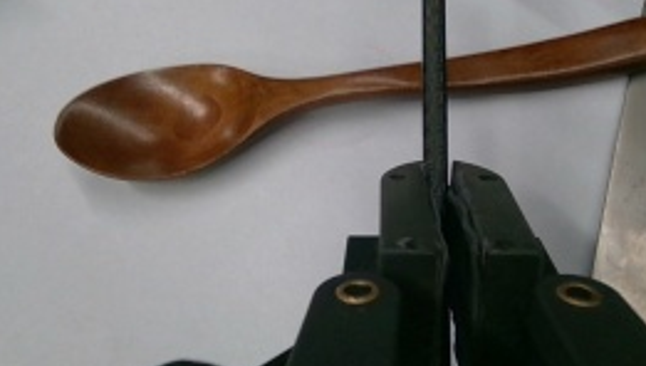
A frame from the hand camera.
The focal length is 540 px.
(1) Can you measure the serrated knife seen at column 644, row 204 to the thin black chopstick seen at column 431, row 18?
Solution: 71 mm
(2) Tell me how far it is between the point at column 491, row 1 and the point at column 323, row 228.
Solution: 91 mm
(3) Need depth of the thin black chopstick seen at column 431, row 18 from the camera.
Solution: 112 mm
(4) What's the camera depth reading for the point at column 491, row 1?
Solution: 167 mm
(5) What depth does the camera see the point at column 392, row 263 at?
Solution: 74 mm
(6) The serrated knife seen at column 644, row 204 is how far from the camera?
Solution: 126 mm
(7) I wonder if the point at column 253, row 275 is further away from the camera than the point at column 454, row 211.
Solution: yes
